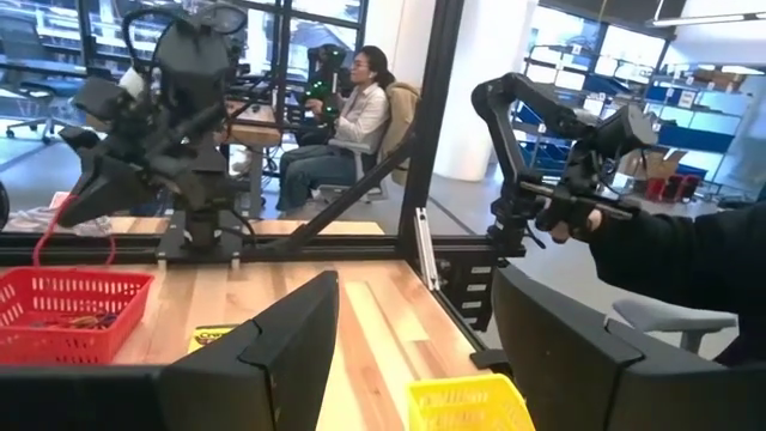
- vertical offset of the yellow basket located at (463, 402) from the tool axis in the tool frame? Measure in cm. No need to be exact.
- 25 centimetres down
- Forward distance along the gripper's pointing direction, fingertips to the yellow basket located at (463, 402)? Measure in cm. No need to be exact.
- About 21 centimetres
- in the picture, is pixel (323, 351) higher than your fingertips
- No
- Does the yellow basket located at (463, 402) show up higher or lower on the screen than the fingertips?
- Lower
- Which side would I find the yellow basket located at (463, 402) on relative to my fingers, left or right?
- Right
